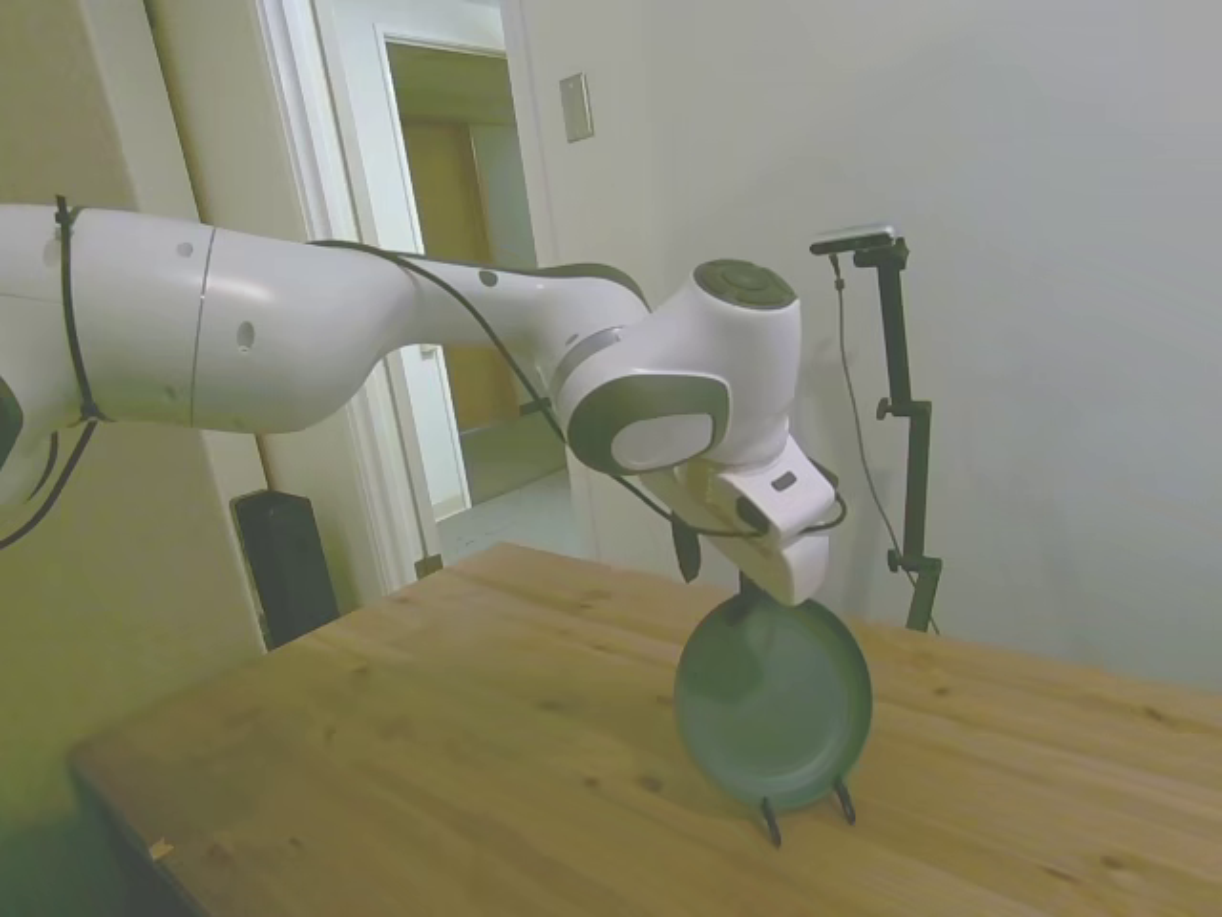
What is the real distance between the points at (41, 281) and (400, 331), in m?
0.198
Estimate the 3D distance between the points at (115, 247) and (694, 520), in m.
0.459
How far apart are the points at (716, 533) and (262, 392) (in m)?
0.381
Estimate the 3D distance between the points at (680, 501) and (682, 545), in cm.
6.8
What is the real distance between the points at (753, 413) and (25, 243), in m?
0.410
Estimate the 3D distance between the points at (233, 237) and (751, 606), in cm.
48.9
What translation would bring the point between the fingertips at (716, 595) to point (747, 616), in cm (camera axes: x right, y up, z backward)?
2.1, -1.0, 4.7
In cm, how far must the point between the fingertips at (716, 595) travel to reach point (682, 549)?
5.8
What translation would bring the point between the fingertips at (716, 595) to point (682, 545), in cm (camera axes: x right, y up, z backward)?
-3.5, 5.0, 1.3
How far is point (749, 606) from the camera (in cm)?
66.4
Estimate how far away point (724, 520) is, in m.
0.620
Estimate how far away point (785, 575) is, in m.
0.573
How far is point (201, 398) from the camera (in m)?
0.379
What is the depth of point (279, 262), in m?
0.391
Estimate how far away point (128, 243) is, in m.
0.358
